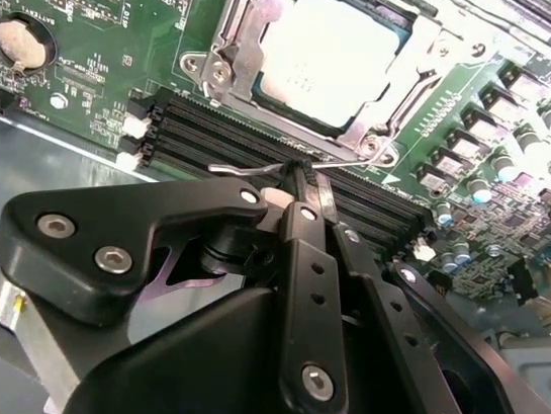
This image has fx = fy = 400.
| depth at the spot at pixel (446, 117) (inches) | 6.6 |
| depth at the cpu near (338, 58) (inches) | 5.8 |
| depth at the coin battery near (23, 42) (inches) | 6.4 |
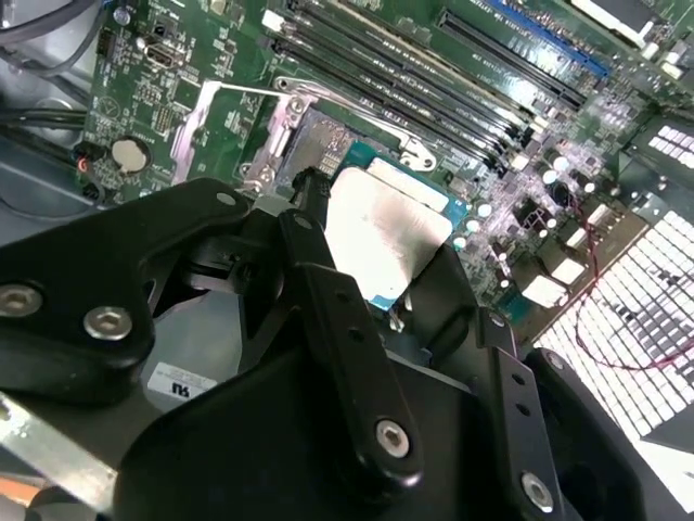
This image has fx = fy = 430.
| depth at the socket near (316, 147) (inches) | 9.9 |
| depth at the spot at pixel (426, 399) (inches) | 3.3 |
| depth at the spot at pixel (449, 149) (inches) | 9.9 |
